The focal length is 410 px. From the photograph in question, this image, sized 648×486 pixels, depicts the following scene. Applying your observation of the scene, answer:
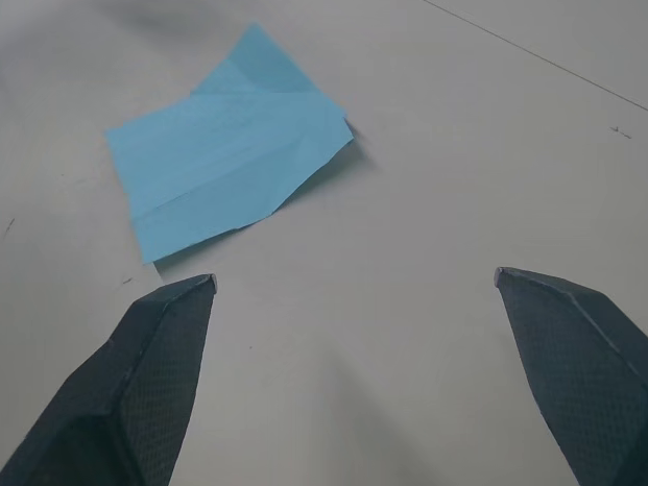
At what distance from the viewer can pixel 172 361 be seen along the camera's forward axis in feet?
0.242

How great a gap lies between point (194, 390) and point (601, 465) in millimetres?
75

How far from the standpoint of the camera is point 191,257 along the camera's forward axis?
21.2cm

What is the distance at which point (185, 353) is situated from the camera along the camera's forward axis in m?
0.080

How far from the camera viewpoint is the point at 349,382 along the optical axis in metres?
0.159

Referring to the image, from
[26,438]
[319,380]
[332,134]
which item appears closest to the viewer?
[26,438]

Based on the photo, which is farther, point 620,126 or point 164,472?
point 620,126

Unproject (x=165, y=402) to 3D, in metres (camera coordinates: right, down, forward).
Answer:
(-0.027, 0.027, 0.070)

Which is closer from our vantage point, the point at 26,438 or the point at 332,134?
the point at 26,438

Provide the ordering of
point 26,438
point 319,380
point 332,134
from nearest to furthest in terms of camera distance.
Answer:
point 26,438
point 319,380
point 332,134

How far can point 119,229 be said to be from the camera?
23.3 cm

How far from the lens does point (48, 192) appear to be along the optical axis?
0.263 metres

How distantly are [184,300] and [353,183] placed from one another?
0.148 m

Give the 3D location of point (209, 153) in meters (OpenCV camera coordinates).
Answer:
(-0.070, -0.054, 0.249)

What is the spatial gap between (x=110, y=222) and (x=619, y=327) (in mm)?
245

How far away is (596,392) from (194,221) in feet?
0.644

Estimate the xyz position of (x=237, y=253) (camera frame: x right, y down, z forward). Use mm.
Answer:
(-44, 6, 207)

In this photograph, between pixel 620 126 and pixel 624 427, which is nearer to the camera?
pixel 624 427

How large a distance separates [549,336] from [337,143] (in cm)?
16.8

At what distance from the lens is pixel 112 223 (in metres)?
0.236

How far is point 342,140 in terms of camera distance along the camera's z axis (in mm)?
226

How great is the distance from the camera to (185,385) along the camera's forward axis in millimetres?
80

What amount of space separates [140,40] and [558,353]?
1.240 feet
